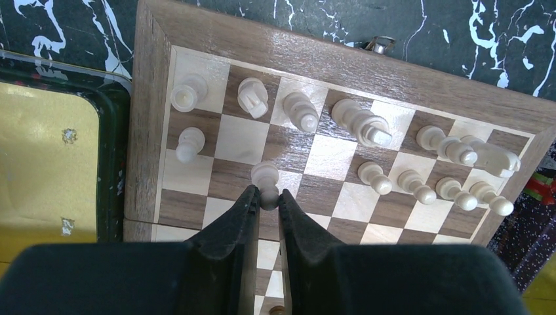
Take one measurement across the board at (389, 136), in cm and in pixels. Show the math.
True size ≈ 28.7 cm
Endpoints: (131, 120), (547, 147)
Apparent size = √((547 − 131)² + (147 − 120)²) = 417 px
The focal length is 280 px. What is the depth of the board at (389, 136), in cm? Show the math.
Distance = focal length × true size ÷ apparent size = 280 × 28.7 ÷ 417 = 19.3 cm
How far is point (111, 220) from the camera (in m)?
0.182
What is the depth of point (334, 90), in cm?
17.5
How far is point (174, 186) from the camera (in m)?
0.191
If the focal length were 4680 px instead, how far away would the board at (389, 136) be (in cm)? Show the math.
Distance = focal length × true size ÷ apparent size = 4680 × 28.7 ÷ 417 = 322.1 cm
